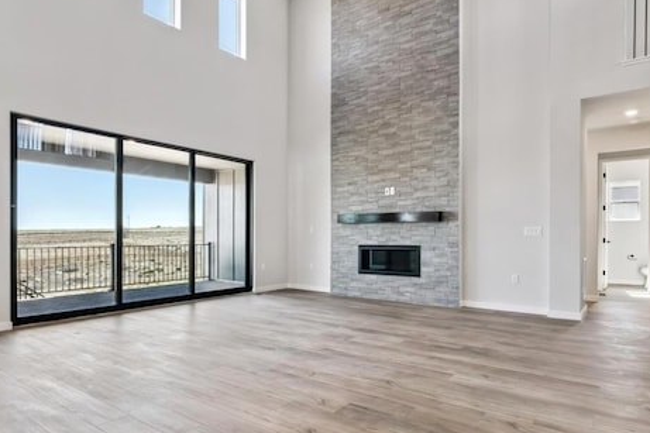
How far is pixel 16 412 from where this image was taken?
2.27 metres

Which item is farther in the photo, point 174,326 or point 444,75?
point 444,75

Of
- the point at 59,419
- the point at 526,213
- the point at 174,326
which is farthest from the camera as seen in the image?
the point at 526,213

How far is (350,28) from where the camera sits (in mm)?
7207

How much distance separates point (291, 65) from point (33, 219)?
5270mm

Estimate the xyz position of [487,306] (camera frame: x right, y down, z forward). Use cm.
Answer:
(230, 129, 559)

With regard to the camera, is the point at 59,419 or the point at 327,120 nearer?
the point at 59,419

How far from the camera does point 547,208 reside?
17.1 feet

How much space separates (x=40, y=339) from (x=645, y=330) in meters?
6.23

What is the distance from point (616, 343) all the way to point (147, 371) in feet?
13.6

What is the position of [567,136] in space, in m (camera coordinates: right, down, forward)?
(3.00, -0.98, 4.96)

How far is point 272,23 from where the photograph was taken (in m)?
7.87

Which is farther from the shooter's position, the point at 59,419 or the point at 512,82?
the point at 512,82

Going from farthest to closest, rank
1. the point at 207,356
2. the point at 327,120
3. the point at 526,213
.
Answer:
1. the point at 327,120
2. the point at 526,213
3. the point at 207,356

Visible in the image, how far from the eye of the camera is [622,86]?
467 cm

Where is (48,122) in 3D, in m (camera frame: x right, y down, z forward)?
(-3.21, -1.08, 4.81)

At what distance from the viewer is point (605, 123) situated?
19.9 ft

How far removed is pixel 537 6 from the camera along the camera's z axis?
17.9ft

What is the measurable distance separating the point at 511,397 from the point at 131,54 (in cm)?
590

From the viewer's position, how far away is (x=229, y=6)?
7259 millimetres

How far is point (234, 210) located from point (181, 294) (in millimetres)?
1827

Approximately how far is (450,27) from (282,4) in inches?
143

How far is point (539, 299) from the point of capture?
5.21m
